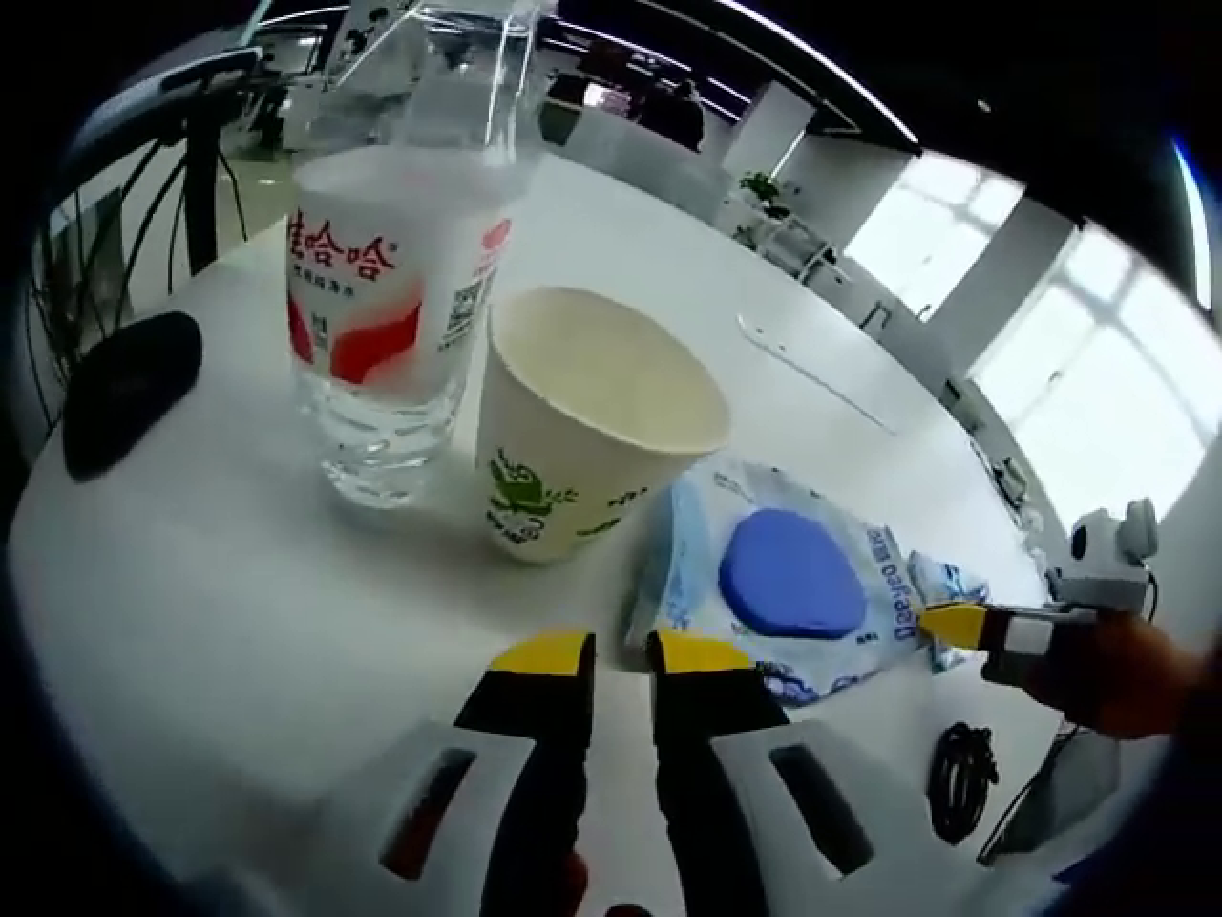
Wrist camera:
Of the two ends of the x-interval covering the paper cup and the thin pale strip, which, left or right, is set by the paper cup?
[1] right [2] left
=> 2
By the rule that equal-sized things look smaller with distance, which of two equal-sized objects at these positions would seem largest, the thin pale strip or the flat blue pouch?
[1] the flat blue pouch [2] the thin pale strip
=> 1
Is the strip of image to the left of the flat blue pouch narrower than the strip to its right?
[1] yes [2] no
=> 2
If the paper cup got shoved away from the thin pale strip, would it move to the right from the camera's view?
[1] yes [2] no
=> 2
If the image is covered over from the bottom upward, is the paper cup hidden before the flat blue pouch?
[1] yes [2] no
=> 2
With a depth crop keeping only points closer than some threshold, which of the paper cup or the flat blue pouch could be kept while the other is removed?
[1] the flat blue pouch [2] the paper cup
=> 2
